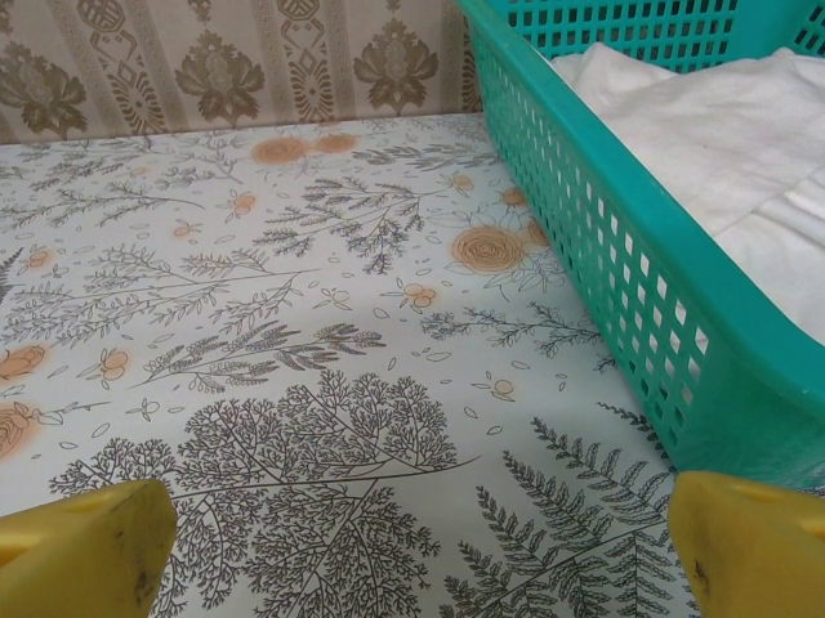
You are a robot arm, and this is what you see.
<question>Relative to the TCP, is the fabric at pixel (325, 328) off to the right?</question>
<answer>no</answer>
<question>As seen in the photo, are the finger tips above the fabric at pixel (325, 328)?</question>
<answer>no</answer>
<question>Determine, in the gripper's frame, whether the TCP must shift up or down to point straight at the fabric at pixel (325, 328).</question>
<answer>down</answer>
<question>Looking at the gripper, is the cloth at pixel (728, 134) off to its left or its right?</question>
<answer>right</answer>
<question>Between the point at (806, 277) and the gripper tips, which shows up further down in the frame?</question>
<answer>the gripper tips</answer>
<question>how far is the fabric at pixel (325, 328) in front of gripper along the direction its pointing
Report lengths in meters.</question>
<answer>0.143m</answer>
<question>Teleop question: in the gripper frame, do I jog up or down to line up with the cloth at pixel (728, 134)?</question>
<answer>up</answer>
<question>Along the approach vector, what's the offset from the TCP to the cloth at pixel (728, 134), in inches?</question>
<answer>6.8in</answer>
